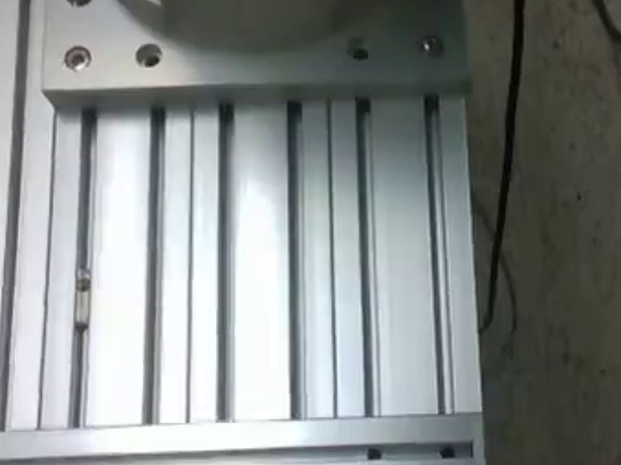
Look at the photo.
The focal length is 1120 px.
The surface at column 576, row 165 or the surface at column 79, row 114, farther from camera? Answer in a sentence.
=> My answer is the surface at column 576, row 165.
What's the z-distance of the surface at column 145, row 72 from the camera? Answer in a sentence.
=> The depth is 48.4 centimeters.
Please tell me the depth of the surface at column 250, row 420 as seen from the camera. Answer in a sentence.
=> Its depth is about 45.8 centimeters.
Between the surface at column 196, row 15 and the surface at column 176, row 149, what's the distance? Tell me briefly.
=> About 6.1 centimeters, straight-line.
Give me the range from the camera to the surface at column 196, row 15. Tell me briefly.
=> About 46.5 centimeters from the camera.
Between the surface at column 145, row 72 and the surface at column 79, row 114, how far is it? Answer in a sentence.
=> They're about 3.9 centimeters apart.
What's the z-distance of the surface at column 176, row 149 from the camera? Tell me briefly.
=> Looks like 49.5 centimeters.
